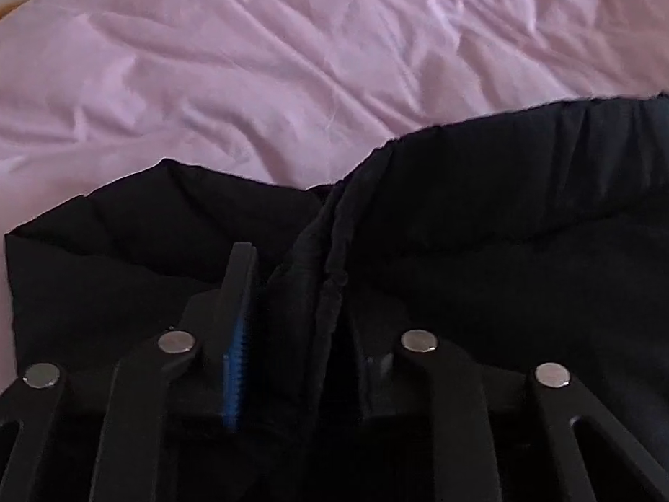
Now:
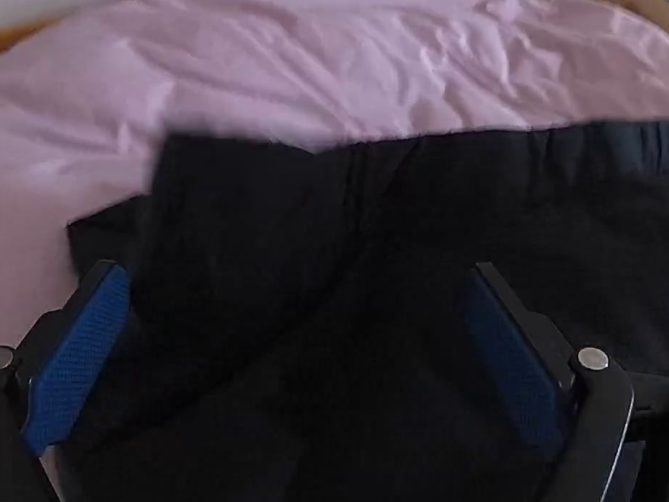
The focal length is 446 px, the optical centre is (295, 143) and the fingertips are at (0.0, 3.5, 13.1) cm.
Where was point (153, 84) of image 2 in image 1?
[112, 62]
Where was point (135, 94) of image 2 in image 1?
[92, 75]
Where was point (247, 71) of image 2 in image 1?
[219, 36]
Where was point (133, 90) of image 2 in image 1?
[89, 71]
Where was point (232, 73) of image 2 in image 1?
[201, 40]
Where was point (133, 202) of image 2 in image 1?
[70, 209]
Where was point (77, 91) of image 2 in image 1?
[34, 78]
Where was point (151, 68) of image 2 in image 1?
[112, 42]
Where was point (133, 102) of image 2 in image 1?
[88, 85]
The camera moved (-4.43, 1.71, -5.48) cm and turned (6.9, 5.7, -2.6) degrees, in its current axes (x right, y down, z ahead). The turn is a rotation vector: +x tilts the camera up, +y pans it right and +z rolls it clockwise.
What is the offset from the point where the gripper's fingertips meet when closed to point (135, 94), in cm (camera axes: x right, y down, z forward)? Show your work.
In image 1: (92, 75)
Lens distortion: too large to triangulate
Depth ≈ 33.2 cm
Right of the camera ≈ -12.5 cm
Down from the camera ≈ -3.9 cm
Offset = (right, down, depth) − fingertips = (-12.5, -3.9, 33.2) − (0.0, 3.5, 13.1) = (-12.5, -7.4, 20.1) cm
If I closed now, would that point be between the fingertips? no
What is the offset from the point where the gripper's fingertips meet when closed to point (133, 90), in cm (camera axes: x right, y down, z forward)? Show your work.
In image 1: (89, 71)
Lens distortion: too large to triangulate
Depth ≈ 33.3 cm
Right of the camera ≈ -12.8 cm
Down from the camera ≈ -4.2 cm
Offset = (right, down, depth) − fingertips = (-12.8, -4.2, 33.3) − (0.0, 3.5, 13.1) = (-12.8, -7.7, 20.2) cm
If I closed now, would that point be between the fingertips? no
